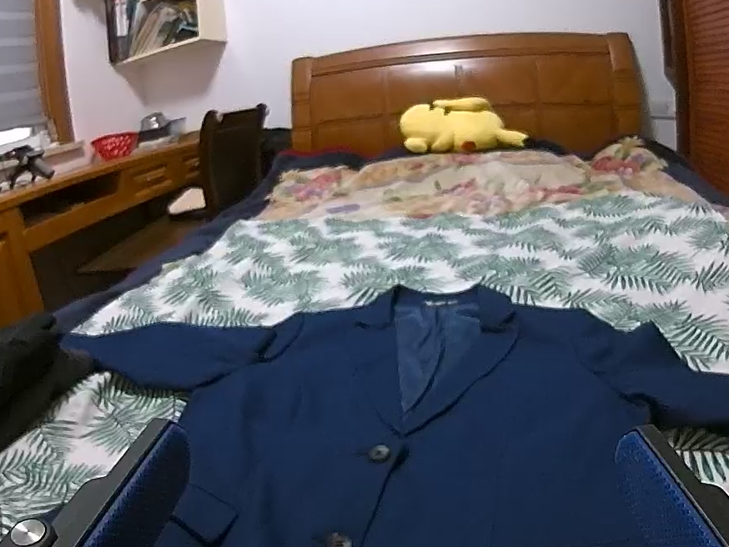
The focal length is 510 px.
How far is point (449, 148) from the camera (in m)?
1.830
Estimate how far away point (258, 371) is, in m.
0.580
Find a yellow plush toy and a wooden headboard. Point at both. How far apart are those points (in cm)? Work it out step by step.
Yellow plush toy: pixel (465, 124), depth ~ 181.5 cm
Wooden headboard: pixel (572, 91), depth ~ 187.5 cm
Gap in the image plane ~ 48.4 cm
Depth gap = 187.5 - 181.5 = 6.0 cm
Distance = sqrt(gap in the image plane**2 + depth gap**2) = sqrt(48.4**2 + 6.0**2) = 48.8 cm
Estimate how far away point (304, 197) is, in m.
1.666
